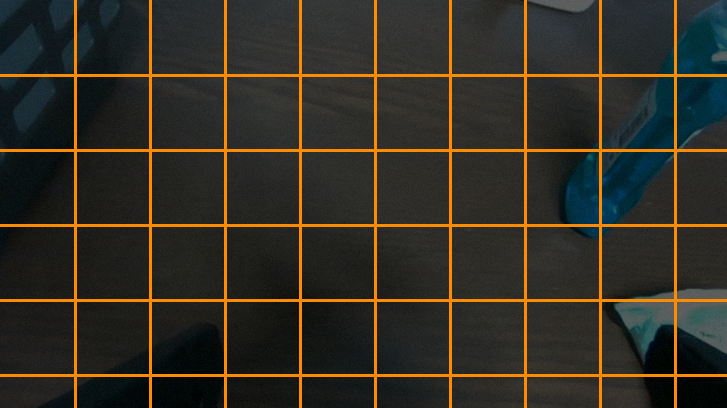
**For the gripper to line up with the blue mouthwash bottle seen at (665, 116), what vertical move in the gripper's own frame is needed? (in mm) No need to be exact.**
10 mm up

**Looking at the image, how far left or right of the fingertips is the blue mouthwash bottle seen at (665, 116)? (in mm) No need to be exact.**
112 mm right

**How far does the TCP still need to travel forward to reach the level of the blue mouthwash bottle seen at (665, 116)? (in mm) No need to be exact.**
Approx. 136 mm

